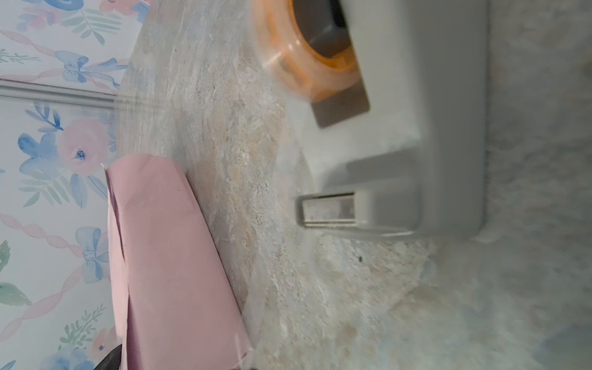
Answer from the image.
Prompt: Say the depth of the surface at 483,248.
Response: That's 108 mm.

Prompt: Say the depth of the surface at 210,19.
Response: That's 270 mm.

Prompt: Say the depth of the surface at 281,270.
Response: That's 189 mm.

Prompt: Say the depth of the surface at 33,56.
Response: That's 565 mm.

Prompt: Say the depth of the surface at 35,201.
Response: That's 649 mm.

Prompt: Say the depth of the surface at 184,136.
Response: That's 327 mm.

